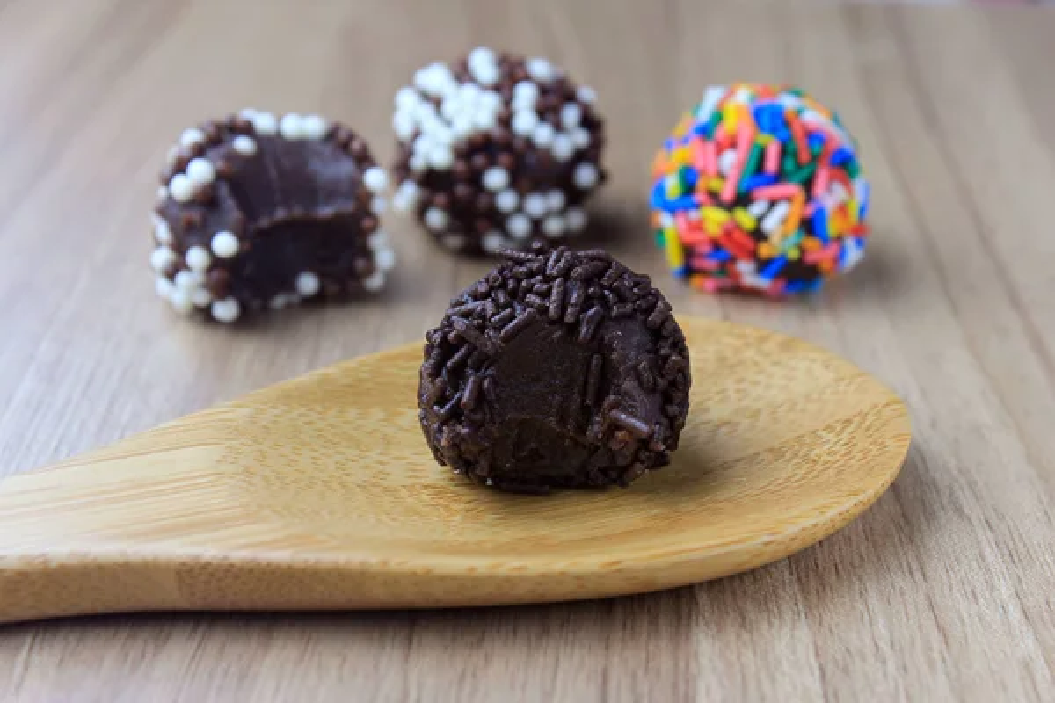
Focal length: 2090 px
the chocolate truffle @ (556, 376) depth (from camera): 9.0 in
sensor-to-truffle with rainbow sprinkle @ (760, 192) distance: 10.9 in
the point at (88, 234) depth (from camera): 12.0 in
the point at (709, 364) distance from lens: 10.0 in
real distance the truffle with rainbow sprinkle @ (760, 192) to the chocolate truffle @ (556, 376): 2.4 in
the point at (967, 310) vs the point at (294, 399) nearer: The point at (294, 399)
